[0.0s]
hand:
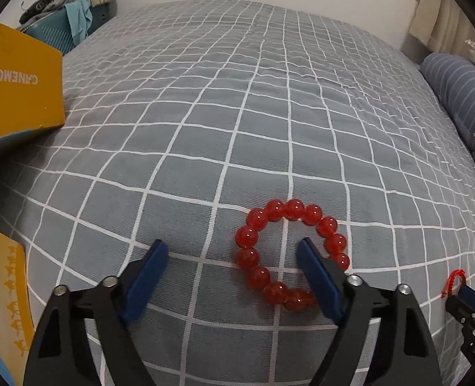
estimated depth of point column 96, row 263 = 9 centimetres
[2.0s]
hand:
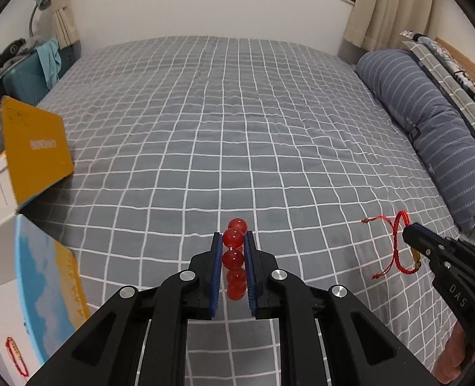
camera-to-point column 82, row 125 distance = 36 centimetres
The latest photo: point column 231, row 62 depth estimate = 60 centimetres
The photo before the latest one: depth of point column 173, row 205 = 12 centimetres
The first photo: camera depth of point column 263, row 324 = 9 centimetres
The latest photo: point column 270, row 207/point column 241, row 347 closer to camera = Point column 241, row 347
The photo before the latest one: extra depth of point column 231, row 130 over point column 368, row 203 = 3 centimetres
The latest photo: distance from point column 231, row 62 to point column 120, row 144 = 52 centimetres
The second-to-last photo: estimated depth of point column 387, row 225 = 13 centimetres
